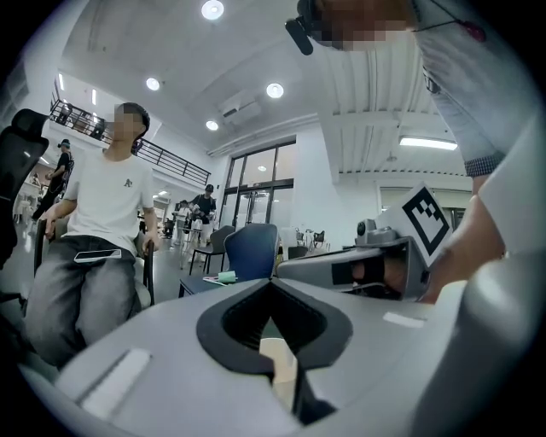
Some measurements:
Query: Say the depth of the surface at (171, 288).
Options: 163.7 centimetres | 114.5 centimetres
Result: 114.5 centimetres
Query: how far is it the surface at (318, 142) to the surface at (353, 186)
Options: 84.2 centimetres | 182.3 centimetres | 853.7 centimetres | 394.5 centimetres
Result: 182.3 centimetres
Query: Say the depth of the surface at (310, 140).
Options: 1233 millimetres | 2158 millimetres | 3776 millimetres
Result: 3776 millimetres
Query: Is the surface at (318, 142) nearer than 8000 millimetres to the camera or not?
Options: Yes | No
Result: Yes
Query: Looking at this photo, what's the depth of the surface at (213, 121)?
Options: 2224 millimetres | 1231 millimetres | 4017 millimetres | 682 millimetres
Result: 4017 millimetres
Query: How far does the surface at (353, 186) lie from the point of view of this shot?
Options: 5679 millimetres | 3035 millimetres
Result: 3035 millimetres
